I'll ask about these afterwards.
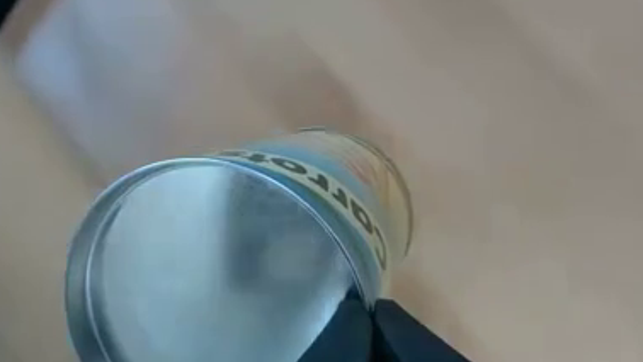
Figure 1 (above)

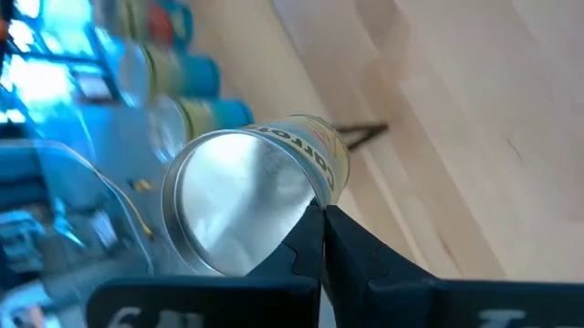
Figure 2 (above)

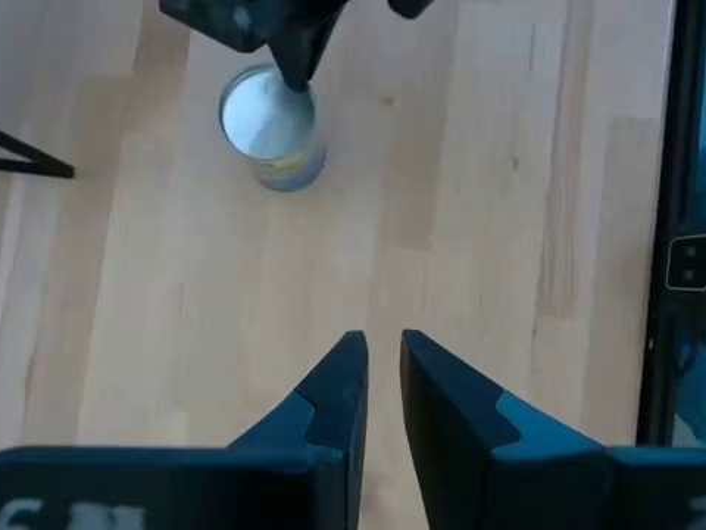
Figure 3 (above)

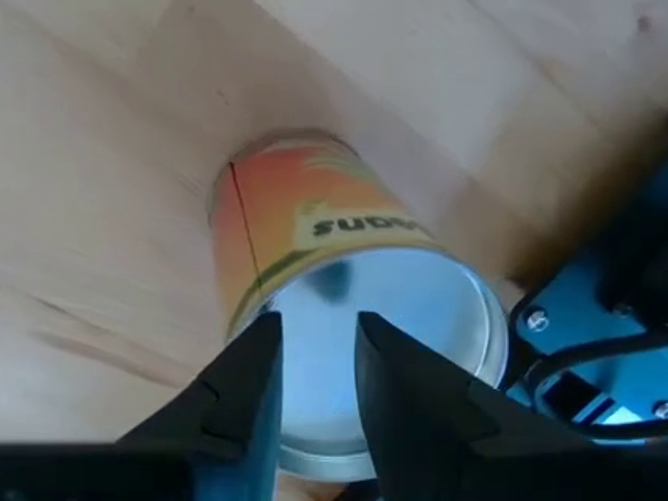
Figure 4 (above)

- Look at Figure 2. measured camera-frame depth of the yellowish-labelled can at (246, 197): 125mm
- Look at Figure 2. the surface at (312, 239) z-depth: 76mm
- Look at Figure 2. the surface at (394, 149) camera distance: 413mm
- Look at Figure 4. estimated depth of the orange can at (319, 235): 116mm
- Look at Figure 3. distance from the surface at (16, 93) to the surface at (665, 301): 593mm
